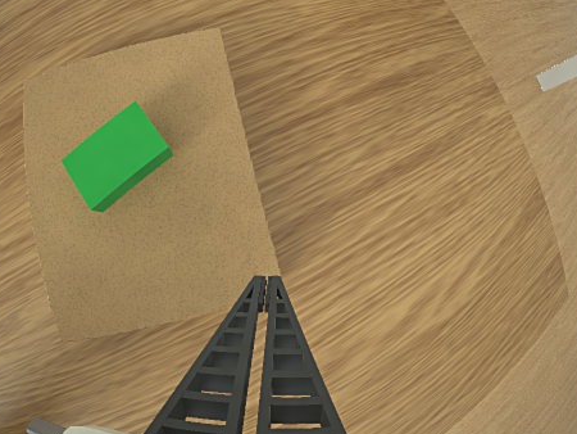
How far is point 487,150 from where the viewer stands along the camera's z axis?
0.268m

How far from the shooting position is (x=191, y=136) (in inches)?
7.02

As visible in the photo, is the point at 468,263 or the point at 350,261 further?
the point at 468,263

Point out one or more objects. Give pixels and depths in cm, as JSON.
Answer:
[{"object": "box", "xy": [166, 218], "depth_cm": 17.3}, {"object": "block", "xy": [116, 158], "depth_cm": 15.1}]

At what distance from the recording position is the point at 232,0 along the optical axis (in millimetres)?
223

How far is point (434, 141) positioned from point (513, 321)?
207 mm

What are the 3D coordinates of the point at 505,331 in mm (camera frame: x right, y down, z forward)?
(222, 122, 264)

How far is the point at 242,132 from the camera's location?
185 millimetres

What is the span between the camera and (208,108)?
181mm

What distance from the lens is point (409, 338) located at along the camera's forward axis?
239mm

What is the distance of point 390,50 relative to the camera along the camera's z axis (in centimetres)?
25.1

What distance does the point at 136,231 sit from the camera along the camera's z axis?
169mm

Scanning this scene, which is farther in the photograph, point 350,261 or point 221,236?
point 350,261

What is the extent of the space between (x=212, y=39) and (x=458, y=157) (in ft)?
0.743

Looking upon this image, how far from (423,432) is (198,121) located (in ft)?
1.061

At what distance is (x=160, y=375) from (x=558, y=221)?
1734 mm

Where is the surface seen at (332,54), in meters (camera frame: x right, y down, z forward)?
(0.037, -0.132, 0.238)
